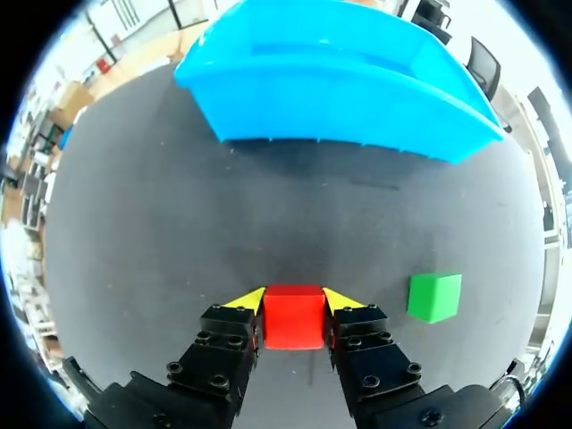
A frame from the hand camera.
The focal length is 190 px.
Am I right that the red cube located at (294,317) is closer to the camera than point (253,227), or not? Yes
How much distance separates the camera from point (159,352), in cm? 9.2 centimetres
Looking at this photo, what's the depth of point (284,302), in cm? 8.1 centimetres
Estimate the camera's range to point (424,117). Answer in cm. 8.4 centimetres
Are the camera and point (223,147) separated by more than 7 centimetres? Yes
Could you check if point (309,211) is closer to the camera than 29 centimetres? Yes
